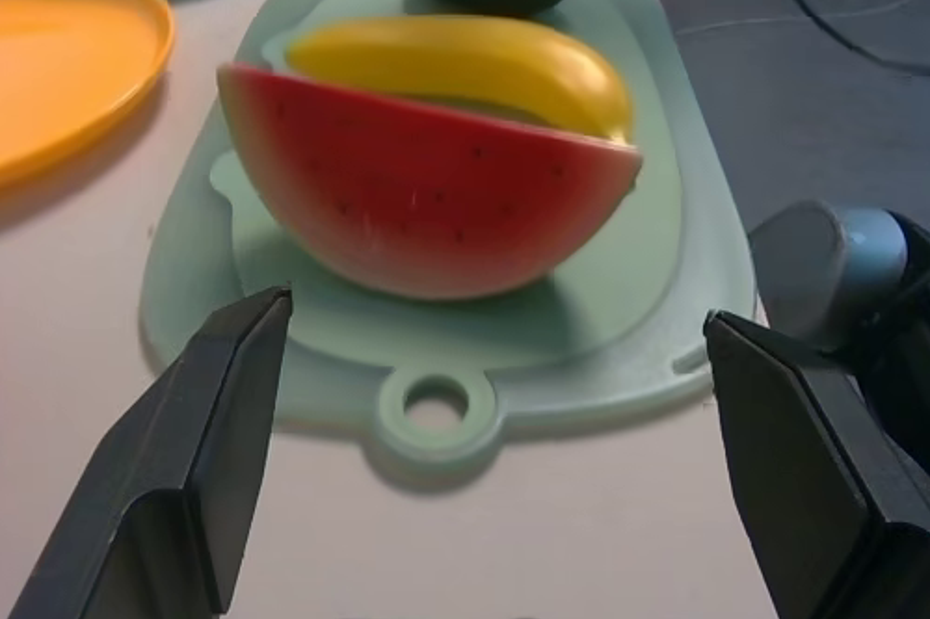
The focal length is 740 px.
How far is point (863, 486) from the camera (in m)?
0.08
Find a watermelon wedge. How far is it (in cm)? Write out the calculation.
Position in the image: (425, 201)
Edge pixels: (245, 164), (591, 236)
Size in the image = sqrt((591 - 245)^2 + (236 - 164)^2) = 353 px
Physical size ≈ 10.8 cm
Depth = focal length * physical size / size in the image = 740 * 10.8 / 353 = 22.6 cm
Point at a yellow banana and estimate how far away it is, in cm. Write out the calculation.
Position in the image: (506, 62)
Edge pixels: (458, 98), (475, 18)
Size in the image = sqrt((475 - 458)^2 + (98 - 18)^2) = 82 px
Physical size ≈ 3.7 cm
Depth = focal length * physical size / size in the image = 740 * 3.7 / 82 = 33.4 cm
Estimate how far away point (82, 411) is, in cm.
22.0
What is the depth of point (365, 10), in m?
0.39
